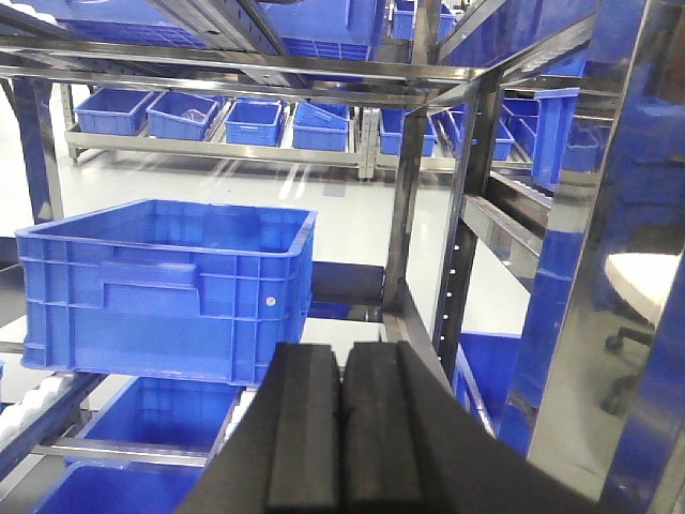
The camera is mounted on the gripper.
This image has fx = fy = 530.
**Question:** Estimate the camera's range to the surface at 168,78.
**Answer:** 30.3 inches

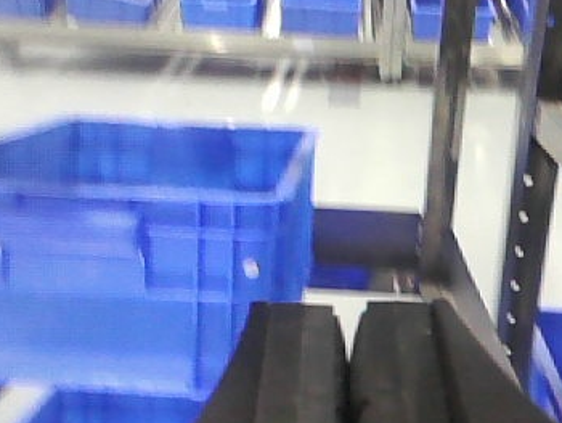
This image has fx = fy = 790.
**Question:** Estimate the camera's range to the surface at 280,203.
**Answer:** 22.7 inches

